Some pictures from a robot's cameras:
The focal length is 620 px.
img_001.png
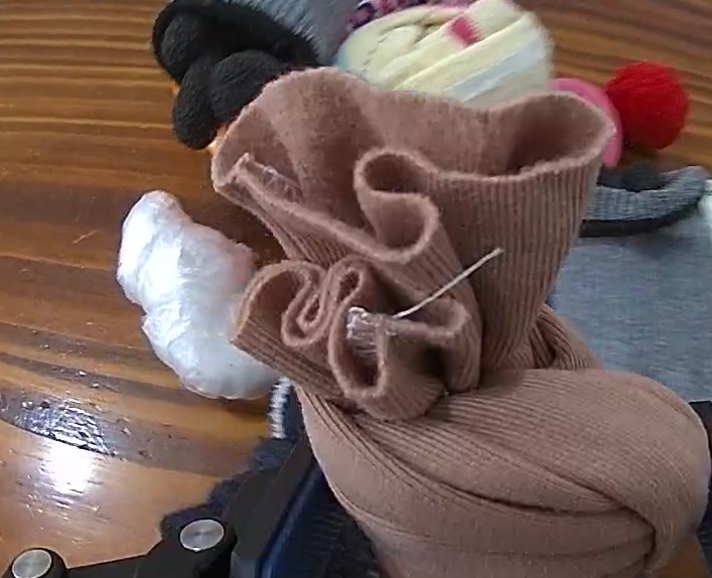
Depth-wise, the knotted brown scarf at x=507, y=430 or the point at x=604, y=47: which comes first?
knotted brown scarf at x=507, y=430
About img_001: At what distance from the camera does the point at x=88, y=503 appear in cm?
19.9
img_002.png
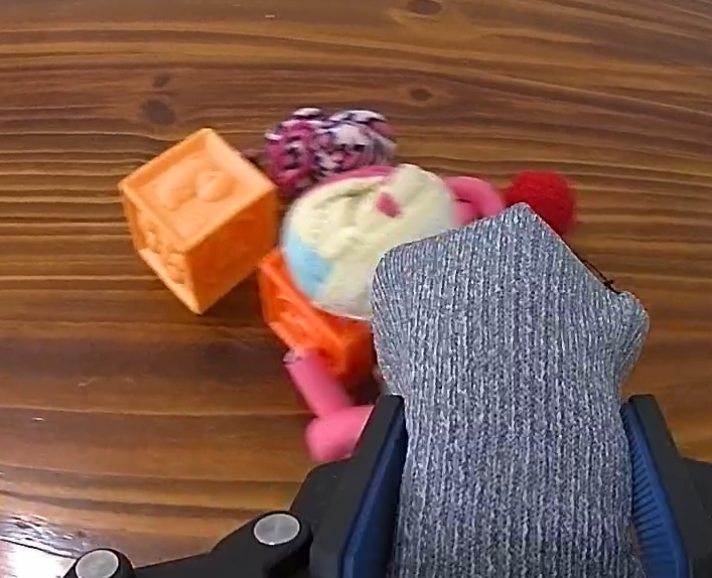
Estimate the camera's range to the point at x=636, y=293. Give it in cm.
32.6
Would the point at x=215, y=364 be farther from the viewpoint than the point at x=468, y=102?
nope
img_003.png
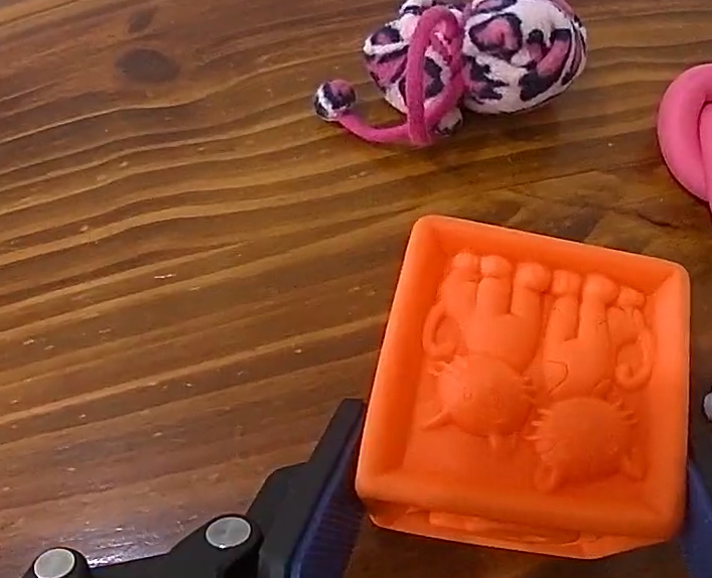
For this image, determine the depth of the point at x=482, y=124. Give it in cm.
19.3
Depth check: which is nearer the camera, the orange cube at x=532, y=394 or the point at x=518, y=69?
orange cube at x=532, y=394
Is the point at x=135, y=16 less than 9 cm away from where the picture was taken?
nope
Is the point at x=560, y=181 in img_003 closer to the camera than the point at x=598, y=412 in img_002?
nope
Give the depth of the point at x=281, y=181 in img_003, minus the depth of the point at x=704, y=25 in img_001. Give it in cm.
-13.7
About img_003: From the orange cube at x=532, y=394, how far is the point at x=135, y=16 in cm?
22.0
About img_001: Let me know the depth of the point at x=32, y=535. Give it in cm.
19.3
